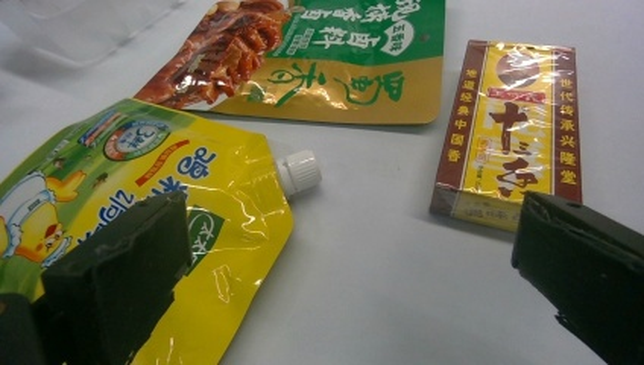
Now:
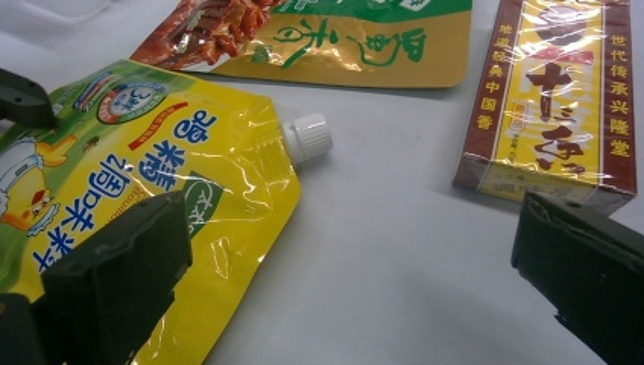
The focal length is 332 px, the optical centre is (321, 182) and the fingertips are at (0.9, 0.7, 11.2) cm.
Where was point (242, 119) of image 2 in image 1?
[239, 155]
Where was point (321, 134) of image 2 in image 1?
[311, 169]
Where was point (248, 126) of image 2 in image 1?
[245, 162]
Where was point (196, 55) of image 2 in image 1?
[196, 95]
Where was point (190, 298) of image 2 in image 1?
[195, 322]
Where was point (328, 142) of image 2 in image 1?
[318, 176]
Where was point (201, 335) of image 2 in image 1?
[205, 355]
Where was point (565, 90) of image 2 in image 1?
[522, 127]
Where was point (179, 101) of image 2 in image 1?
[181, 139]
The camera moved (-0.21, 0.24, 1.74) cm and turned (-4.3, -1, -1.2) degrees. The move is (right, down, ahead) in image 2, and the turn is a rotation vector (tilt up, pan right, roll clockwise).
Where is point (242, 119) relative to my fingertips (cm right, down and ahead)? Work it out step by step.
Same point in image 1: (239, 155)
Lens distortion: small
With the camera's turn undone = (239, 155) rotated by (4.3, 1, 1.2) degrees = (245, 128)
Shift in y = 128 - 119 = 9 px, too small to triangulate
Estimated depth ≈ 17.0 cm
Right of the camera = (x - centre x) · depth / focal length = (242 - 321) · 17.0 / 332 = -4.0 cm
Down from the camera = (y - centre y) · depth / focal length = (119 - 182) · 17.0 / 332 = -3.2 cm
From the fingertips = (right, down, depth) - fingertips = (-4.0, -3.2, 17.0) - (0.9, 0.7, 11.2) = (-4.9, -3.9, 5.8) cm
If I closed now, would that point be between the fingertips? no
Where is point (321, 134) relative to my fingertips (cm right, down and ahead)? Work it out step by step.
Same point in image 1: (311, 169)
Lens distortion: small
With the camera's turn undone = (311, 169) rotated by (4.3, 1, 1.2) degrees = (317, 144)
Shift in y = 144 - 134 = 10 px
Pixels from centre = 144 - 182 = -38 px
Depth = (focal length · move down - pixels from centre · move ahead) / shift = (332 · 0.24 - (-38) · 1.74) / 10 = (79.68 - (-66.12)) / 10 = 145.8 / 10 = 14.6 cm
Right of the camera = (x - centre x) · depth / focal length = (321 - 321) · 14.6 / 332 = 0.0 cm
Down from the camera = (y - centre y) · depth / focal length = (134 - 182) · 14.6 / 332 = -2.1 cm
From the fingertips = (right, down, depth) - fingertips = (0.0, -2.1, 14.6) - (0.9, 0.7, 11.2) = (-0.9, -2.8, 3.4) cm
If I closed now, would that point be between the fingertips? no
